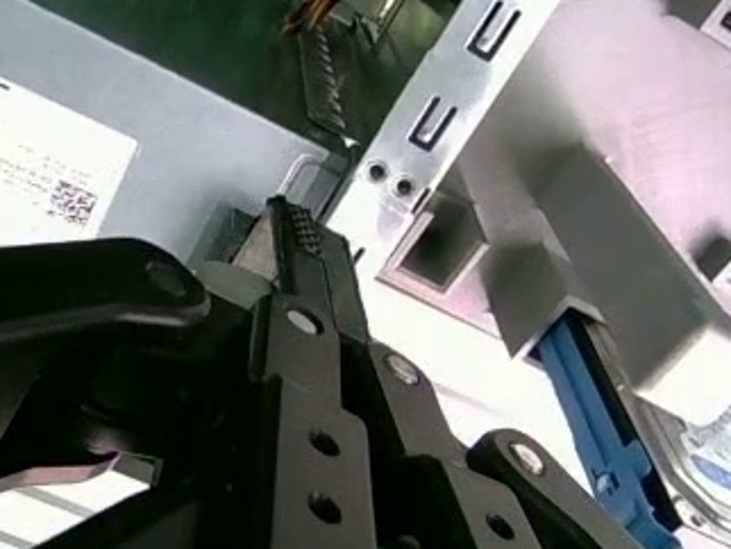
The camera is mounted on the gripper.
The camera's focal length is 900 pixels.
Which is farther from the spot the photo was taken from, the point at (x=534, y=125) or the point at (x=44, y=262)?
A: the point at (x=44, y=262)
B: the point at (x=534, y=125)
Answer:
B
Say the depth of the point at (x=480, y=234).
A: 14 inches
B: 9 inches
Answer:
A
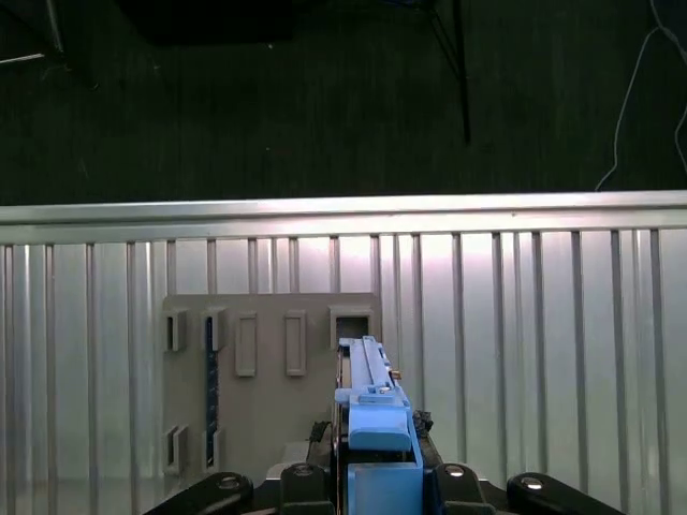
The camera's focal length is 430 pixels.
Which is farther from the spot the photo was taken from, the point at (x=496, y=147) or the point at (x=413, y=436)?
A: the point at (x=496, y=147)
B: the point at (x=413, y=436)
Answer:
A
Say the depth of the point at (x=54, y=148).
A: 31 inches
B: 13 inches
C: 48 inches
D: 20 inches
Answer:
C
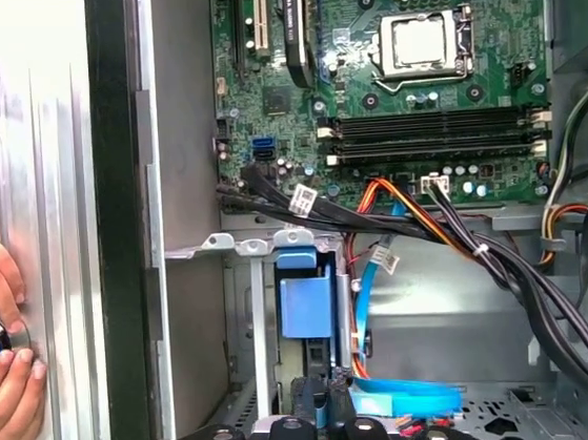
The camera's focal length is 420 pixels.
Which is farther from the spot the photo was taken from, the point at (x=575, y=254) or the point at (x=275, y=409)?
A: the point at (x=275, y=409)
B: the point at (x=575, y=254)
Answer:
B
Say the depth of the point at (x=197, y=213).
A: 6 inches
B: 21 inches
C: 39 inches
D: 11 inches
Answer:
D
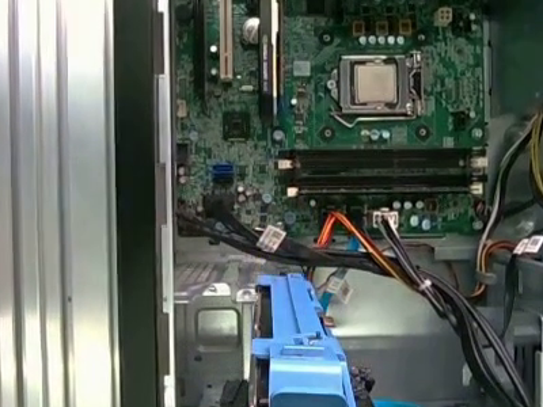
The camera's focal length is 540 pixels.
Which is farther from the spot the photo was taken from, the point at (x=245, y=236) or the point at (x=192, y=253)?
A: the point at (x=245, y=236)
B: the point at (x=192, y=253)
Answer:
B
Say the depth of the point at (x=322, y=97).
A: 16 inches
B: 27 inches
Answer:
A
